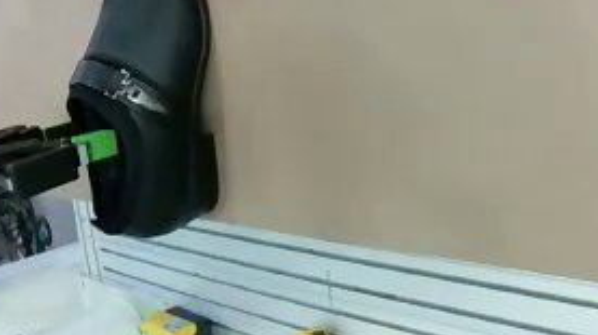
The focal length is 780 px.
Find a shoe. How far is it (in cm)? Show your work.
Location: (141, 70)
Edge pixels: (79, 67), (206, 61)
Apparent span = √((206 - 79)² + (67 - 61)²) = 127 px
True span ≈ 10.2 cm
Depth = focal length · true span / apparent span = 780 · 10.2 / 127 = 62.6 cm
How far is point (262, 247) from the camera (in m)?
0.85
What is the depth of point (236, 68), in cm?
59.0
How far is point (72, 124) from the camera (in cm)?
63.1
